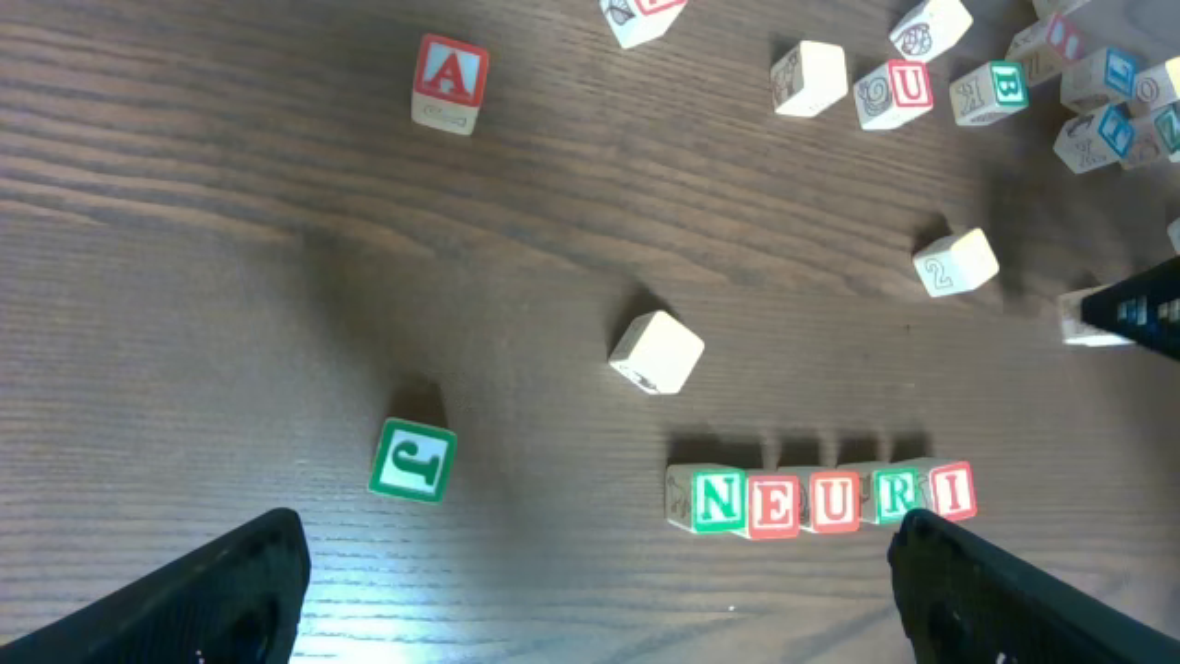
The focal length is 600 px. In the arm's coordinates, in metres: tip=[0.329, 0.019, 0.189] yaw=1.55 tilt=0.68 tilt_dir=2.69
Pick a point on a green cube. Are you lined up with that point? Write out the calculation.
Green cube: at (415, 450)
Going straight down, the gripper lands at: (453, 462)
Gap right in the picture ≈ -0.019 m
Gap up in the picture ≈ 0.007 m
Picture right, in the arm's axes = (cos(yaw), sin(yaw)) = (cos(1.55), sin(1.55)) = (0.021, 1.000)
Picture up, in the arm's axes = (-sin(yaw), cos(yaw)) = (-1.000, 0.021)
Move = gap right * picture right + gap up * picture up = -0.019 * (0.021, 1.000) + 0.007 * (-1.000, 0.021) = (-0.007, -0.019) m
Target = tip + move = (0.329, 0.019) + (-0.007, -0.019) = (0.322, 0.000) m
Length of the move = sqrt((-0.007)^2 + (-0.019)^2) = 0.02025 m
Lined up (within 0.02 m)? 0.02025 >= 0.02, so no
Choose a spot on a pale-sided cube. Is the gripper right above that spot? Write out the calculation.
Pale-sided cube: at (808, 74)
Going straight down, the gripper lands at: (453, 462)
Gap right in the picture ≈ 0.181 m
Gap up in the picture ≈ 0.214 m
Picture right, in the arm's axes = (cos(yaw), sin(yaw)) = (cos(1.55), sin(1.55)) = (0.021, 1.000)
Picture up, in the arm's axes = (-sin(yaw), cos(yaw)) = (-1.000, 0.021)
Move = gap right * picture right + gap up * picture up = 0.181 * (0.021, 1.000) + 0.214 * (-1.000, 0.021) = (-0.210, 0.185) m
Target = tip + move = (0.329, 0.019) + (-0.210, 0.185) = (0.119, 0.204) m
Length of the move = sqrt((-0.210)^2 + 0.185^2) = 0.280 m
Lined up (within 0.02 m)? 0.280 >= 0.02, so no
